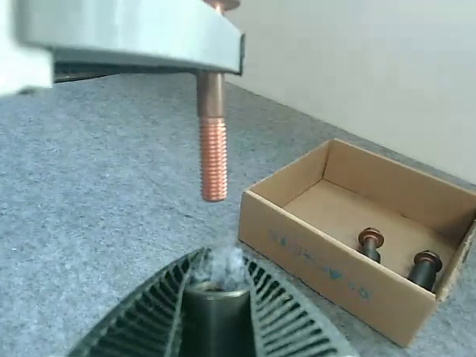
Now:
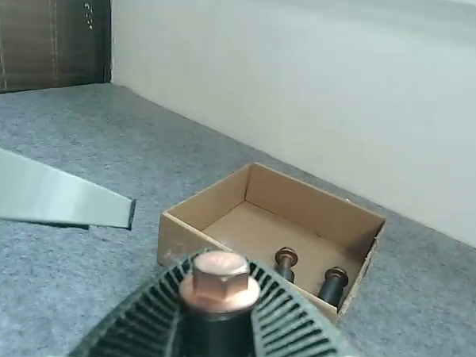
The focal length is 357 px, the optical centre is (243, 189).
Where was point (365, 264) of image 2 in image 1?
[465, 249]
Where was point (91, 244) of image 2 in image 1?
[175, 220]
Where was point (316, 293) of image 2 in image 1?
[406, 278]
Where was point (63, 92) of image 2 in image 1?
[141, 74]
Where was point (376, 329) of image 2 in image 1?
[474, 319]
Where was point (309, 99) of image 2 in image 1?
[393, 68]
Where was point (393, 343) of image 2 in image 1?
out of view
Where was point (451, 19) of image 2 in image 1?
out of view
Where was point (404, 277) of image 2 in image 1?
out of view
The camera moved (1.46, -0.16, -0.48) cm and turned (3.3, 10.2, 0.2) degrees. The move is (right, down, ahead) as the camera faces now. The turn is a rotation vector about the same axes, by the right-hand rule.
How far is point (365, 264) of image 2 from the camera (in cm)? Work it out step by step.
Match in image 1: (465, 249)
Lens distortion: small
Corrected for the turn = (465, 249) rotated by (-3.3, -10.2, -0.2) degrees = (387, 264)
Shift in x = 387 - 365 = 22 px
Pixels from centre = 387 - 243 = 144 px
Depth = (focal length * move right - pixels from centre * move ahead) / shift = (357 * 1.46 - 144 * (-0.48)) / 22 = (521.22 - (-69.12)) / 22 = 590.34 / 22 = 26.8 cm
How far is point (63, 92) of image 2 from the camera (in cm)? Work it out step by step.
Match in image 1: (141, 74)
Lens distortion: small
Corrected for the turn = (141, 74) rotated by (-3.3, -10.2, -0.2) degrees = (70, 90)
Shift in x = 70 - 63 = 7 px, too small to triangulate
Estimated depth ~ 63.2 cm
